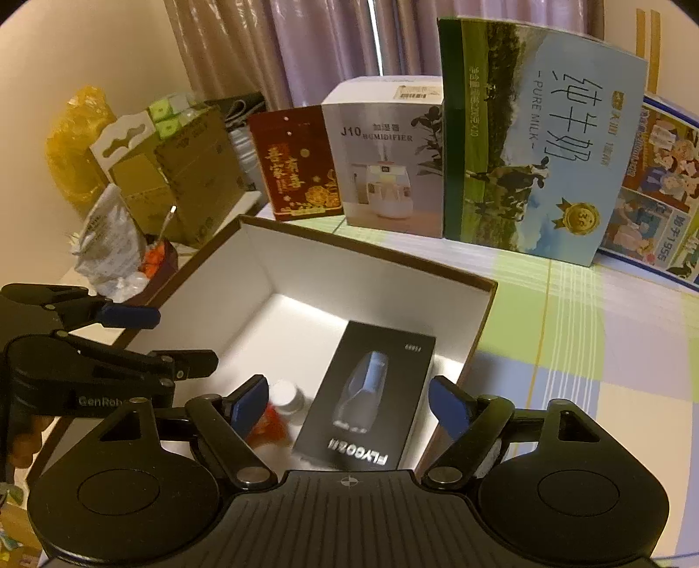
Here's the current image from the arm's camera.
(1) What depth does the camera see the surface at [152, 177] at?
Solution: The surface at [152, 177] lies at roughly 81.7 cm from the camera.
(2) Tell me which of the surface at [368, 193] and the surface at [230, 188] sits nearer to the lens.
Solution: The nearer to the camera, of the surface at [368, 193] and the surface at [230, 188], is the surface at [368, 193].
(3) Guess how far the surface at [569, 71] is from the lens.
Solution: From where the picture was taken, the surface at [569, 71] is about 17.9 cm away.
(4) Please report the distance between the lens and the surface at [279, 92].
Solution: The z-distance from the camera to the surface at [279, 92] is 116.5 cm.
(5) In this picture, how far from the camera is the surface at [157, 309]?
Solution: The camera's distance to the surface at [157, 309] comes out to 25.0 cm.
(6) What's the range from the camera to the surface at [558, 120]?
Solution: Along the camera's viewing axis, the surface at [558, 120] is 22.1 cm out.
